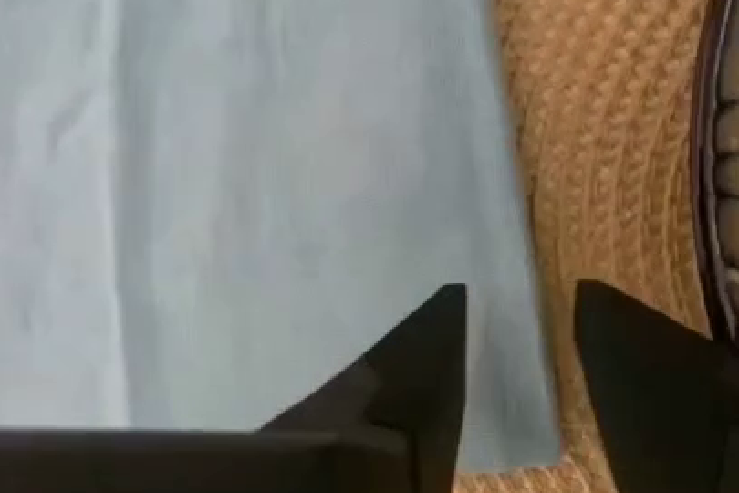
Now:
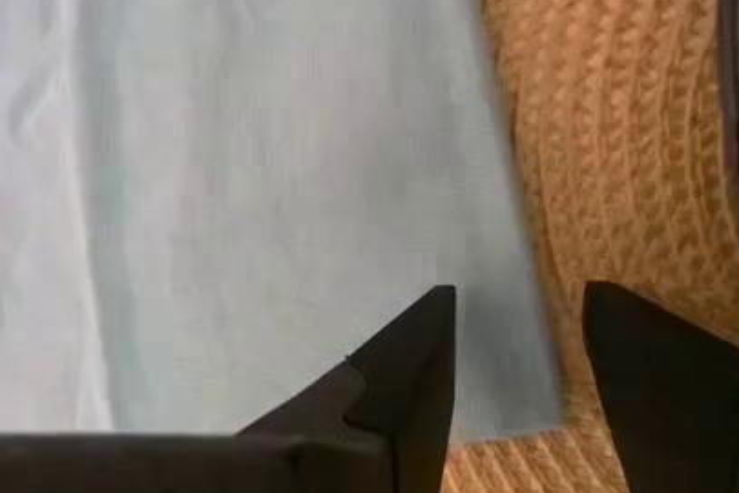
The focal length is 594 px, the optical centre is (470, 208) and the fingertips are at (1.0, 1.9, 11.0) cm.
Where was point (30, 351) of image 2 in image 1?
[56, 356]
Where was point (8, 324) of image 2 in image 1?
[35, 326]
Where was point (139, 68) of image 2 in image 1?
[176, 101]
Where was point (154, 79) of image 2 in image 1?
[190, 112]
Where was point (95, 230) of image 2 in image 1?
[125, 246]
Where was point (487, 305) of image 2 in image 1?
[496, 346]
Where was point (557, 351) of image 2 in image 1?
[557, 387]
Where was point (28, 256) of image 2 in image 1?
[58, 265]
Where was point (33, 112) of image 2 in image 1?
[71, 131]
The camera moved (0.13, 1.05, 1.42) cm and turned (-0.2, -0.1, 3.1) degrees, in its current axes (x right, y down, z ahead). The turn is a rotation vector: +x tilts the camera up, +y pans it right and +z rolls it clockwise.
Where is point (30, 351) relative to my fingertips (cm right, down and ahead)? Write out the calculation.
In image 1: (56, 356)
Lens distortion: small
With the camera's turn undone = (56, 356) rotated by (0.2, 0.1, -3.1) degrees = (66, 376)
Disparity in x = 66 - 30 = 36 px
Pixels from centre = 66 - 470 = -404 px
Depth = (focal length * move right - pixels from centre * move ahead) / disparity = (594 * 0.13 - (-404) * 1.42) / 36 = (77.22 - (-573.68)) / 36 = 650.9 / 36 = 18.1 cm
Right of the camera ~ -13.6 cm
Down from the camera ~ 4.4 cm
Offset = (right, down, depth) - fingertips = (-13.6, 4.4, 18.1) - (1.0, 1.9, 11.0) = (-14.6, 2.5, 7.1) cm
If I closed now, would that point be between the fingertips? no
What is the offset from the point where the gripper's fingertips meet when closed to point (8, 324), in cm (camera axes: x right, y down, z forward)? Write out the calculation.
In image 1: (35, 326)
Lens distortion: small
With the camera's turn undone = (35, 326) rotated by (0.2, 0.1, -3.1) degrees = (44, 347)
Disparity in x = 44 - 8 = 36 px
Pixels from centre = 44 - 470 = -426 px
Depth = (focal length * move right - pixels from centre * move ahead) / disparity = (594 * 0.13 - (-426) * 1.42) / 36 = (77.22 - (-604.92)) / 36 = 682.14 / 36 = 18.9 cm
Right of the camera ~ -14.9 cm
Down from the camera ~ 3.7 cm
Offset = (right, down, depth) - fingertips = (-14.9, 3.7, 18.9) - (1.0, 1.9, 11.0) = (-15.9, 1.8, 7.9) cm
If I closed now, would that point be between the fingertips? no
